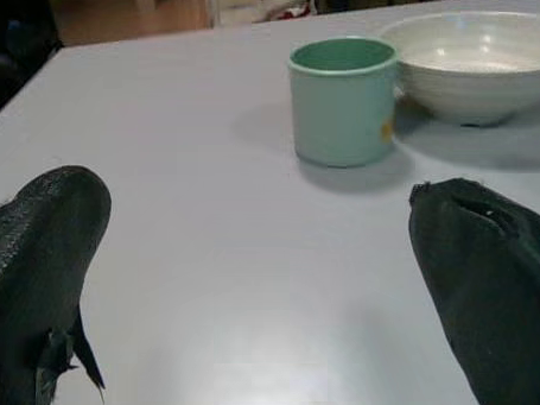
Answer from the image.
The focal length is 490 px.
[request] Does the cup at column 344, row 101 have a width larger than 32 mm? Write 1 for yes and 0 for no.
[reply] 1
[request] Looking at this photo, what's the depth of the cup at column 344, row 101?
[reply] approximately 336 mm
